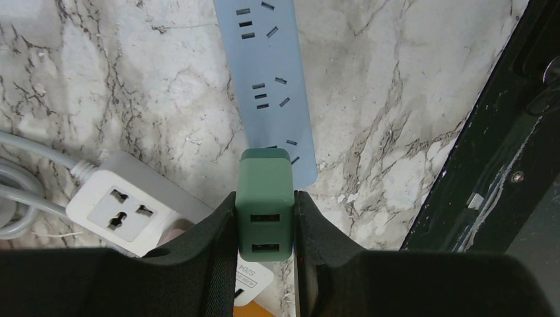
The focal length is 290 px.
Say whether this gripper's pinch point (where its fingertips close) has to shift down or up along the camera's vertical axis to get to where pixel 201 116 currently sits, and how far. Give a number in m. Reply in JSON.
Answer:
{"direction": "up", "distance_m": 0.051}

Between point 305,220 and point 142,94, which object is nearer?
point 305,220

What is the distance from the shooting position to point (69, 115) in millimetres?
193

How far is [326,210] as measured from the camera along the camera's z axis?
0.842 feet

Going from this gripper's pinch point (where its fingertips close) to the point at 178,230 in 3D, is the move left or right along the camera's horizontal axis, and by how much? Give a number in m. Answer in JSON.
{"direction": "left", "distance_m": 0.061}

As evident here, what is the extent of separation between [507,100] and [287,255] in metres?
0.24

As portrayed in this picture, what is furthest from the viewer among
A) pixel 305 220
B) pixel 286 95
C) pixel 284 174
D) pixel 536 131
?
pixel 536 131

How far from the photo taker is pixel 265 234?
0.411 ft

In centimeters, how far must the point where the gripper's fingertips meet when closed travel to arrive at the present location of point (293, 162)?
5.8

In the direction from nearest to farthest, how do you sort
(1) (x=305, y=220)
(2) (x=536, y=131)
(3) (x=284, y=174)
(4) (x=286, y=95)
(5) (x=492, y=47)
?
1. (1) (x=305, y=220)
2. (3) (x=284, y=174)
3. (4) (x=286, y=95)
4. (5) (x=492, y=47)
5. (2) (x=536, y=131)

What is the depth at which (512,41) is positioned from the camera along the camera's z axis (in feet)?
0.72

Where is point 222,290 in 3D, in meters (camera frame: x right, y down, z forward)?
(-0.019, 0.039, 0.088)

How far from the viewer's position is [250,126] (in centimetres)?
18.7

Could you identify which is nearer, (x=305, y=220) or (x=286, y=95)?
(x=305, y=220)

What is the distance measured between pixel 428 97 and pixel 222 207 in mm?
193

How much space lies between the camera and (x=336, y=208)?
0.844 feet

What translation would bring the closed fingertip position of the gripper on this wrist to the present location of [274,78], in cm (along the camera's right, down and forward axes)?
(0.2, -7.0, 2.7)

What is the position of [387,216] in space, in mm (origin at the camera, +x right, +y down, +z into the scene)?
(99, 52, 270)

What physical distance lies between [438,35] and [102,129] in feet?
0.83

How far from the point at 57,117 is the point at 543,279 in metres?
0.52

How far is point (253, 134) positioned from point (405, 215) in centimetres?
17.5

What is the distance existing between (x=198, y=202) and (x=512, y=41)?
0.907ft

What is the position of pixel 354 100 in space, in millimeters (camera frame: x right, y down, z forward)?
(55, -48, 220)

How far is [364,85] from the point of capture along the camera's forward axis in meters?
0.22

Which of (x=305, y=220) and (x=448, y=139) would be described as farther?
(x=448, y=139)

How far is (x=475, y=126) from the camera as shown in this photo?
24.6 cm

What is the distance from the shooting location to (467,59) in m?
0.22
